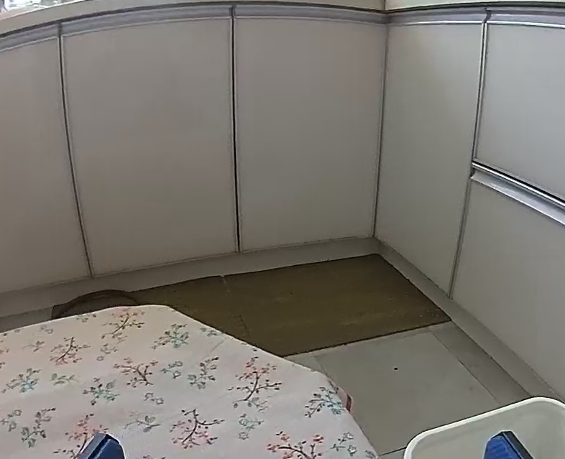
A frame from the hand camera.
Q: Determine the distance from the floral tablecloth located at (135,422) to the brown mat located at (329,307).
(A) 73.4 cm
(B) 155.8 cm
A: A
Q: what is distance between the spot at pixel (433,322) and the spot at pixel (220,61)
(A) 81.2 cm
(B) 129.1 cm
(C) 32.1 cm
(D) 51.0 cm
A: A
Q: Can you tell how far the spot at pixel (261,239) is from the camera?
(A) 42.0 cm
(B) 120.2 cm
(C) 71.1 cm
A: B
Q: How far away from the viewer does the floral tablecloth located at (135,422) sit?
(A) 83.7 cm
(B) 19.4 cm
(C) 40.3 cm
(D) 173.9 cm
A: C
